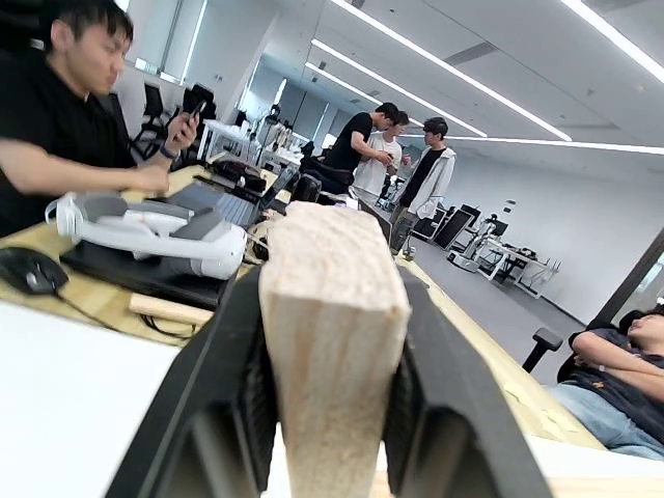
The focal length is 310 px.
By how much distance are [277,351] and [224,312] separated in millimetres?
15

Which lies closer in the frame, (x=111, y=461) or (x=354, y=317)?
(x=354, y=317)

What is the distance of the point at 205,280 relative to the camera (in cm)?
56.9

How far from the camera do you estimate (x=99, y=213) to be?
0.529m

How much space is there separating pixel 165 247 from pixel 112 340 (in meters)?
0.162

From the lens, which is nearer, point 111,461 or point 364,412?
point 364,412

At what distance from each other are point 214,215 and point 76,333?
27.3 cm

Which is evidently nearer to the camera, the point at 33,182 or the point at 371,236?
the point at 371,236

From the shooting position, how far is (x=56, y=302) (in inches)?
16.48

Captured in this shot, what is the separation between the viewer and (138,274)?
0.509m

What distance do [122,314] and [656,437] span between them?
1473 mm

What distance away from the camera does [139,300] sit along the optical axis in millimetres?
462

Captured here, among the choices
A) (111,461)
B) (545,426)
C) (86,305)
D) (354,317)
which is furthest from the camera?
(545,426)

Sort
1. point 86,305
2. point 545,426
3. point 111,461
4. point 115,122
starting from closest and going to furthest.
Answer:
point 111,461
point 86,305
point 545,426
point 115,122

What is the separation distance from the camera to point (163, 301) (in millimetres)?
498

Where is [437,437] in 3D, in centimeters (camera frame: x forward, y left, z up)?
(5.5, -1.9, -3.1)

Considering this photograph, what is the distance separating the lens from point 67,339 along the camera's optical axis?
0.369 m

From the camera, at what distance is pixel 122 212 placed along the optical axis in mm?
592

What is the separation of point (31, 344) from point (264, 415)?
16.80 inches

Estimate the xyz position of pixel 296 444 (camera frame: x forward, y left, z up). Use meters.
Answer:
(0.070, 0.008, -0.042)

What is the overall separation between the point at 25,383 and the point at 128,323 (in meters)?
0.143

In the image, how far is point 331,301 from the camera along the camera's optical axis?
57 mm

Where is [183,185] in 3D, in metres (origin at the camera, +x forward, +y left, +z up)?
(1.120, 0.523, 0.257)
